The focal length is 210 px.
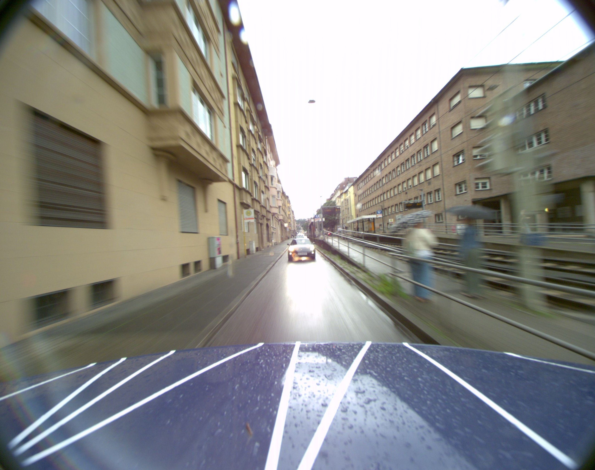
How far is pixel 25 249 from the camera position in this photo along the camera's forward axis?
327 cm

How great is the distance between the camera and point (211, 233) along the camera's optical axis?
10184mm

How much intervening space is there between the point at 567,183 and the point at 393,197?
26587mm

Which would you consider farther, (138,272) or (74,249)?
(138,272)

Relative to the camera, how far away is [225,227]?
12.4 m

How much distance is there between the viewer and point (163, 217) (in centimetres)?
669

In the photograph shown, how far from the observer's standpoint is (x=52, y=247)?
3.65 meters

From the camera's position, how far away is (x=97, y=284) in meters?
4.38

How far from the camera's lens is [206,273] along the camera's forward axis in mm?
9275

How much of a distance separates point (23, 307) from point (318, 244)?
2243 centimetres

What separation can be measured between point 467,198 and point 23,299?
30.8m

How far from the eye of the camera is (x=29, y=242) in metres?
3.34

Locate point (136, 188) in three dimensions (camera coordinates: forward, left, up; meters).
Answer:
(5.66, 4.38, 1.33)

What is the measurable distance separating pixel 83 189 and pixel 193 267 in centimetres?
502

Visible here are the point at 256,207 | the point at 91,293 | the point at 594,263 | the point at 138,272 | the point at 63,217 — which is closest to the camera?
the point at 63,217

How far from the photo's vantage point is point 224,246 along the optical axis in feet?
38.7

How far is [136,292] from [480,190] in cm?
2981

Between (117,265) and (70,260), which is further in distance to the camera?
(117,265)

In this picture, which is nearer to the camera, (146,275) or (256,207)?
(146,275)

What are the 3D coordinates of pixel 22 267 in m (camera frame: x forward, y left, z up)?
(3.23, 4.28, -0.46)

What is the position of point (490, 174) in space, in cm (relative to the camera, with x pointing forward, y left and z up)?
(339, -311, 102)

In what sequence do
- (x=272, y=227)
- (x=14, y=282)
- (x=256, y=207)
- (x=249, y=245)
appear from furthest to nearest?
(x=272, y=227) > (x=256, y=207) > (x=249, y=245) > (x=14, y=282)

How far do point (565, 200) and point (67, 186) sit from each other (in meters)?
31.2
